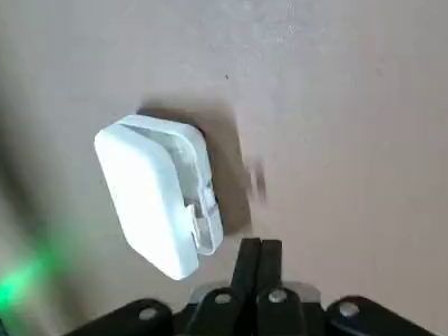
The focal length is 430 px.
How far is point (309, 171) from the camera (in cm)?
27.3
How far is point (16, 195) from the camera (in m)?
0.480
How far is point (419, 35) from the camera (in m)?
0.203
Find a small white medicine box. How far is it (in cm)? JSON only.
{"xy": [158, 195], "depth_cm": 27.3}
